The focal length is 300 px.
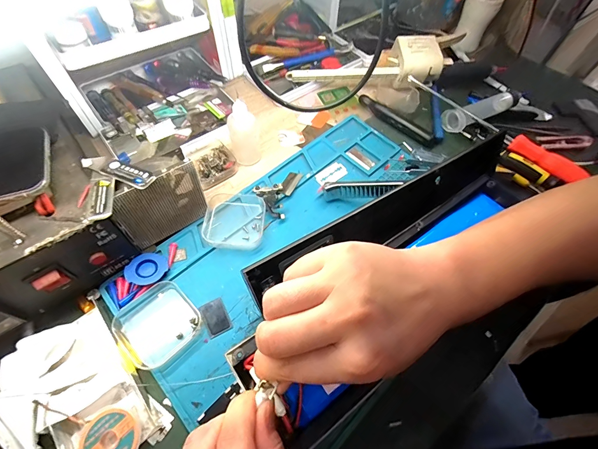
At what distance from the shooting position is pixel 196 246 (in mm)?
318

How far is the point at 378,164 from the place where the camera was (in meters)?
0.390

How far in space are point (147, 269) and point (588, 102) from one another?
65.8 cm

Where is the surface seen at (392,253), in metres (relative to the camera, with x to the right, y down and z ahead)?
(0.059, 0.019, 0.190)

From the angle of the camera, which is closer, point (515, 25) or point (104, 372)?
point (104, 372)

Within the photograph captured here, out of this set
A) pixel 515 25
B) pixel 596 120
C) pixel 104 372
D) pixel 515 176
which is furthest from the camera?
pixel 515 25

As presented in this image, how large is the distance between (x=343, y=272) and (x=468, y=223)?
240 mm

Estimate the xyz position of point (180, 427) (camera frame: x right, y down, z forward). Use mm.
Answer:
(-95, 164, 241)

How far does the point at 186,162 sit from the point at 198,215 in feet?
0.230

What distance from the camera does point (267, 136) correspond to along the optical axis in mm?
416

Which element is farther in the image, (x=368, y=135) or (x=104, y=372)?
(x=368, y=135)

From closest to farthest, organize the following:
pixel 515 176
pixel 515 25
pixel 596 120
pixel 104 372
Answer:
pixel 104 372
pixel 515 176
pixel 596 120
pixel 515 25

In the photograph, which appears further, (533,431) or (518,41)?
(518,41)

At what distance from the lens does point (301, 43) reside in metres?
0.496

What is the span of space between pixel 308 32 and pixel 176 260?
42.7 centimetres

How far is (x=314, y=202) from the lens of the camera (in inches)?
14.04

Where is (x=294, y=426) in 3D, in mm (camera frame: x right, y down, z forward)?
(-3, 134, 199)

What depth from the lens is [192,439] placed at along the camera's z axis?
0.163m

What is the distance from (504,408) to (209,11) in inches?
28.40

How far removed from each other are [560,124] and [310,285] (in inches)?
19.73

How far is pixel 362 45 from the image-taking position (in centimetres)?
50.7

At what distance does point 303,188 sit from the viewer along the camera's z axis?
1.198ft

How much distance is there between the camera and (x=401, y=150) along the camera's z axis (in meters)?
0.400
